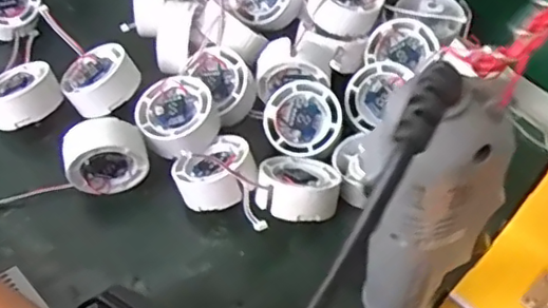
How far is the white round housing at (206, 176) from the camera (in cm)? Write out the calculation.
Edge pixels: (180, 194), (253, 156)
Physical size ≈ 5.6 cm
Size in the image = √((253 - 180)² + (194 - 156)²) = 82 px
Focal length ≈ 630 px
Distance from the camera = focal length × physical size / size in the image = 630 × 5.6 / 82 = 43.0 cm
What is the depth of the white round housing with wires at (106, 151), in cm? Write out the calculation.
Edge pixels: (61, 156), (148, 156)
Physical size ≈ 5.9 cm
Size in the image = 148 - 61 = 87 px
Distance from the camera = focal length × physical size / size in the image = 630 × 5.9 / 87 = 42.7 cm
